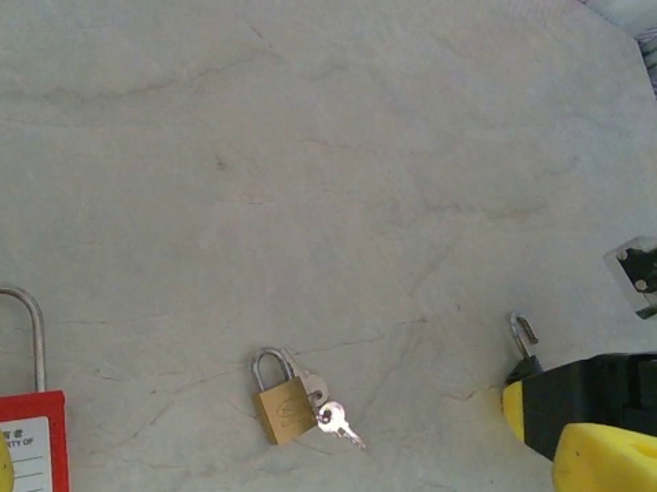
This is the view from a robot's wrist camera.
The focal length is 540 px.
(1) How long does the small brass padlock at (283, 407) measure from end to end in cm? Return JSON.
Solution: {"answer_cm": 4.3}
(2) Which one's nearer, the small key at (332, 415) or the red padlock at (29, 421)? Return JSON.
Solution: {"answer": "red padlock"}
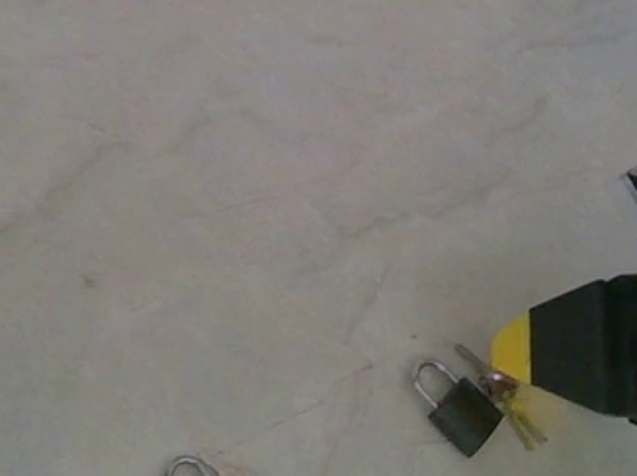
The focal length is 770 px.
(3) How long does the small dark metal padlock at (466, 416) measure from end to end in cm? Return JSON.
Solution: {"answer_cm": 5.0}
